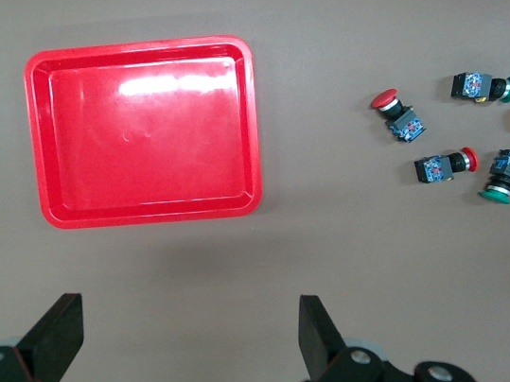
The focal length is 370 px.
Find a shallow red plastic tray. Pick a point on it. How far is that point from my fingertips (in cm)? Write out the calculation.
Where the fingertips would meet: pixel (191, 302), depth ≈ 16.4 cm
Shallow red plastic tray: pixel (146, 129), depth ≈ 56.0 cm
Ahead = object depth - fingertip depth = 56.0 - 16.4 = 39.6 cm
Right of the fingertips ≈ -9.5 cm
Down from the fingertips ≈ -11.6 cm
Distance = √(ahead² + right² + down²) = √(39.6² + (-9.5)² + (-11.6)²) = 42.3 cm
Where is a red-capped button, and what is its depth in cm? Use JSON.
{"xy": [387, 95], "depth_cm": 52.8}
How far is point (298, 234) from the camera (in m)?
0.576
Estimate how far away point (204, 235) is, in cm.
57.8
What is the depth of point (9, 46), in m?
0.551
